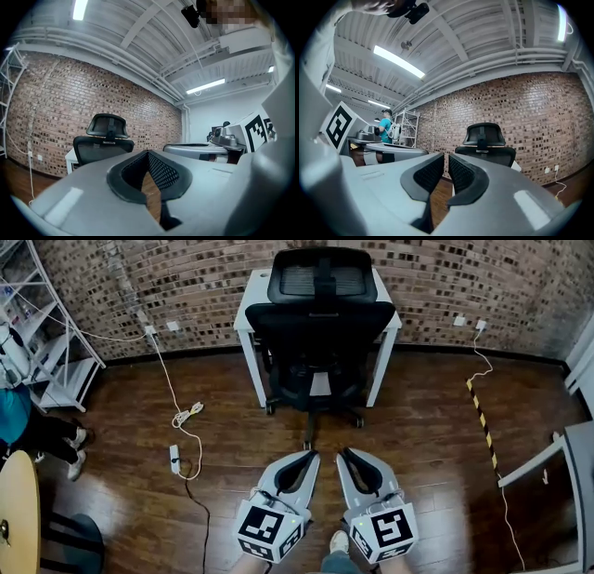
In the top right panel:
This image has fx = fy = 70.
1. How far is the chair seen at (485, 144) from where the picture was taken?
Approx. 44cm.
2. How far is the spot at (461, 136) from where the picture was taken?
Approx. 147cm.
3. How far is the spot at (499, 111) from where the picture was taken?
Approx. 113cm.
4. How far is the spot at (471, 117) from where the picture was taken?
Approx. 144cm.
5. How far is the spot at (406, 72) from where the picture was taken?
Approx. 174cm.
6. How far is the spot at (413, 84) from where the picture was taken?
Approx. 201cm.
